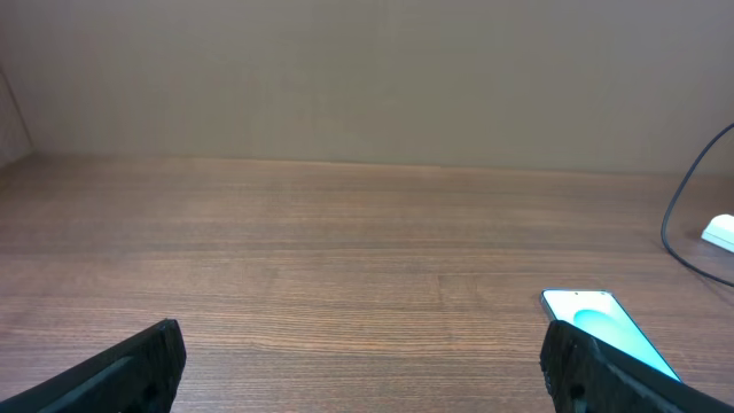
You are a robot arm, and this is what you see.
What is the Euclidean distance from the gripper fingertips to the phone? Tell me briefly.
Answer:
My estimate: 12.9 in.
